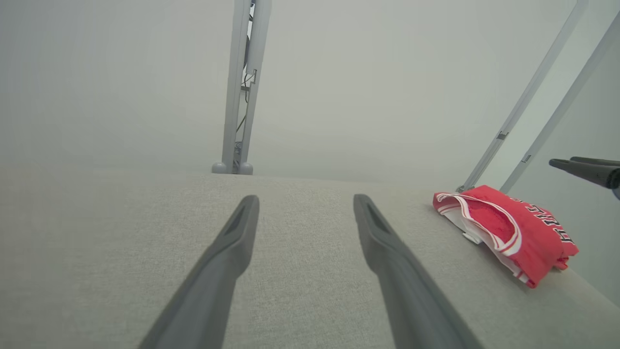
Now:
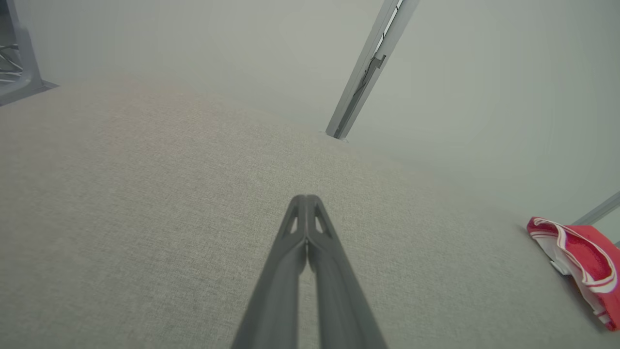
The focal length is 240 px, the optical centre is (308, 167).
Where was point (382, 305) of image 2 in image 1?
out of view
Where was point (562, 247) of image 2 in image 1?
[467, 216]
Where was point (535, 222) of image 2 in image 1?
[439, 198]
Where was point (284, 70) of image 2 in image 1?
[144, 109]
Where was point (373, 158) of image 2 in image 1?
[266, 189]
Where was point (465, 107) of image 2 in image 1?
[350, 102]
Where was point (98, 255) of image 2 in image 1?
out of view
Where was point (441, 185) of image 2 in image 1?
[345, 193]
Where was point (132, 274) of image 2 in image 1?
out of view
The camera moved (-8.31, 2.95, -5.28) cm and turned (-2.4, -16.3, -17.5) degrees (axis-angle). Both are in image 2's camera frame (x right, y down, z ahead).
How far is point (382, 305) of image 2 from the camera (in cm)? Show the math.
Match in image 1: out of view, so can't triangulate
Depth: about 20.6 cm
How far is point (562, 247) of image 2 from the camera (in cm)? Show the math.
Match in image 1: (467, 216)
Lens distortion: too large to triangulate
Depth: about 36.9 cm
